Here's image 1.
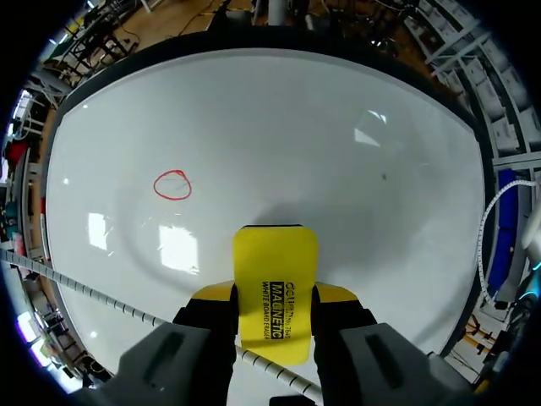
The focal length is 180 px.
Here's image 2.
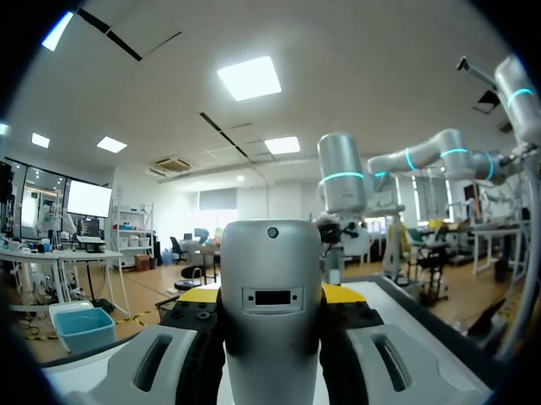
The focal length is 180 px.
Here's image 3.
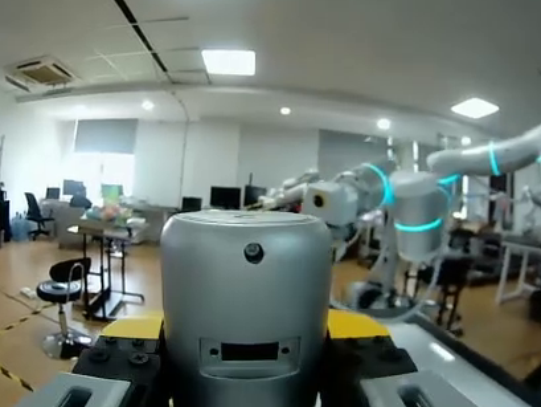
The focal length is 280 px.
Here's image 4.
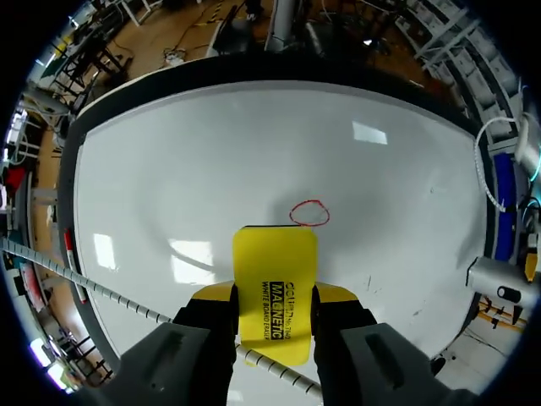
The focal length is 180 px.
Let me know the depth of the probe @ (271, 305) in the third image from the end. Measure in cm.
~7.0cm
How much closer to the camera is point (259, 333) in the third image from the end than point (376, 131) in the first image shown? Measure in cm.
7.6cm
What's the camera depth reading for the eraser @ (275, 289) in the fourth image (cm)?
~8.9cm
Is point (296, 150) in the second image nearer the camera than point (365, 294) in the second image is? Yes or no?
no
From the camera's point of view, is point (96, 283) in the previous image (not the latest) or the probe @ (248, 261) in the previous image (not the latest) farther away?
point (96, 283) in the previous image (not the latest)
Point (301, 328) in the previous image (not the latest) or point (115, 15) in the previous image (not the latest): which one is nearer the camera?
point (301, 328) in the previous image (not the latest)
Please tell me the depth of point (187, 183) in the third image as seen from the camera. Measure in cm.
~465.6cm
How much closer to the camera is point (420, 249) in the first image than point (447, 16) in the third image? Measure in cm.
148.1cm
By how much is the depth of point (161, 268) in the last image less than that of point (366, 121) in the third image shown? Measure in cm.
434.9cm
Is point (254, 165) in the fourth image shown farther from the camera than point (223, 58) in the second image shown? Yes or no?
no
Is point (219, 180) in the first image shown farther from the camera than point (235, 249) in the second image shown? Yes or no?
yes
